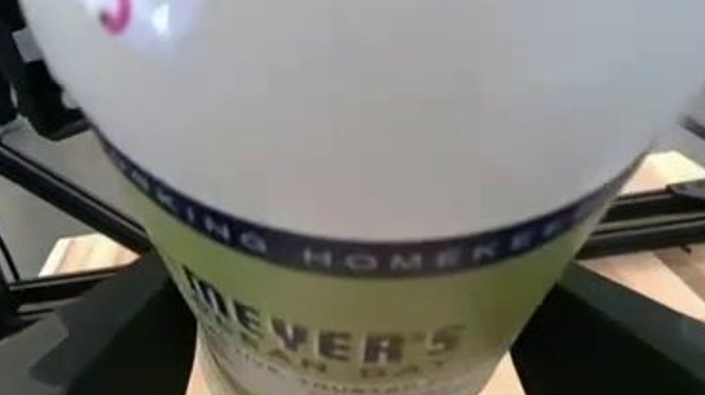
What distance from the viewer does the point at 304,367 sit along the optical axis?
74 mm

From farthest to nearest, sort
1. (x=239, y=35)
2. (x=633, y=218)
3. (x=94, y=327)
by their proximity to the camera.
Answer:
(x=633, y=218)
(x=94, y=327)
(x=239, y=35)

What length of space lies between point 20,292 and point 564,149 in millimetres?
670

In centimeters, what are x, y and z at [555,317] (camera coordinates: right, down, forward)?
(2.8, 1.7, 9.1)

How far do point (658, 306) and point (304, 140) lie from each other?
58 mm

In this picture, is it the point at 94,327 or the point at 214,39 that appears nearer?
the point at 214,39

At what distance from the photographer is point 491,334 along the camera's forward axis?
0.246 ft

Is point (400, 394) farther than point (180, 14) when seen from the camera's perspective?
Yes

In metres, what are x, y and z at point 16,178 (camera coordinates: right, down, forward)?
(-0.299, -0.017, 0.527)

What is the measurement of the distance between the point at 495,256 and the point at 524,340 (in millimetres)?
48

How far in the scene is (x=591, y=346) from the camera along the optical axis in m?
0.08

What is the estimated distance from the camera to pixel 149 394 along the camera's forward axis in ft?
0.26

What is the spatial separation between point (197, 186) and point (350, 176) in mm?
13

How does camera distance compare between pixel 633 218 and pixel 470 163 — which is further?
pixel 633 218

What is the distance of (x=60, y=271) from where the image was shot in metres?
0.68

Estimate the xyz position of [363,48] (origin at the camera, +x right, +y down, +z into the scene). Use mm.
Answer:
(1, -11, 46)

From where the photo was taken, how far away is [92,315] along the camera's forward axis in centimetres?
7.1

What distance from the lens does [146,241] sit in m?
0.56

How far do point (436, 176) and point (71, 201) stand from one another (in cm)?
55.9

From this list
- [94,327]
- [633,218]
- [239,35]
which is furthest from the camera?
[633,218]

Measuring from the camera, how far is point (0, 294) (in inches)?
22.22

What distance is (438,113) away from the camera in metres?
0.05
